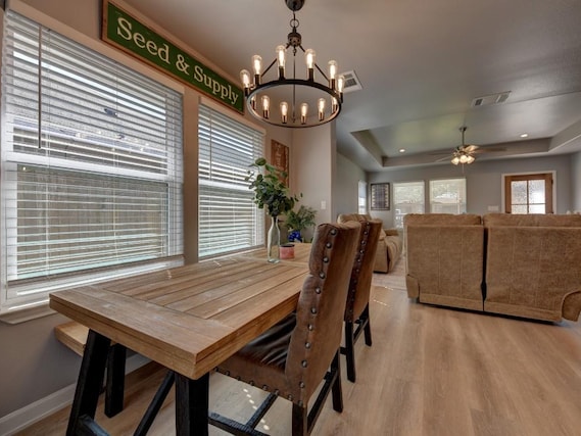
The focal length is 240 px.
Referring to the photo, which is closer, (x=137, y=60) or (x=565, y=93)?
(x=137, y=60)

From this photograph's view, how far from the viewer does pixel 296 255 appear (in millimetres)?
1896

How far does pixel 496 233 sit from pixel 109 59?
3.44m

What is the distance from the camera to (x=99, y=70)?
1627 millimetres

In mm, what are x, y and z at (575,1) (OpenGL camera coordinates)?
(1960, 1485, -1535)

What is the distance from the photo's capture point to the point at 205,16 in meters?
1.86

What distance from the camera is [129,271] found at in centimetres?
180

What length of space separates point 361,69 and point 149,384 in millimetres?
3166

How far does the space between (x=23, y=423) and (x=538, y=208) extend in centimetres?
895

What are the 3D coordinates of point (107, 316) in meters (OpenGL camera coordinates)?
(-0.59, -0.32, -0.82)

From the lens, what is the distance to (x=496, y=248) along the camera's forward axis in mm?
2222

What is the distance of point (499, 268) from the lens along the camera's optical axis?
2.23m

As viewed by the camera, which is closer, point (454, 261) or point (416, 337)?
point (416, 337)

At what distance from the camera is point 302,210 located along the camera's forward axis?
3.55 m

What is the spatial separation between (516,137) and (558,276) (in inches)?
182

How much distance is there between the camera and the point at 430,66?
7.57ft

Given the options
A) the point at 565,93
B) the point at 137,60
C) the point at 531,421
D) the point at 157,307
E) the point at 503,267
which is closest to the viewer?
the point at 157,307

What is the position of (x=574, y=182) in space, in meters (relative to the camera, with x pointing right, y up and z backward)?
(6.69, 0.84, -5.26)

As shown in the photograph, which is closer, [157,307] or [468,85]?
[157,307]

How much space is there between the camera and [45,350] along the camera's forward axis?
4.55 ft

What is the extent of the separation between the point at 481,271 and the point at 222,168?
2.85 meters

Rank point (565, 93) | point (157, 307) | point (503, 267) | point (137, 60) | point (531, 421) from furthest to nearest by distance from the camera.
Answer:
point (565, 93) > point (503, 267) > point (137, 60) > point (531, 421) > point (157, 307)

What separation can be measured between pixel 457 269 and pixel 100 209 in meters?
3.15
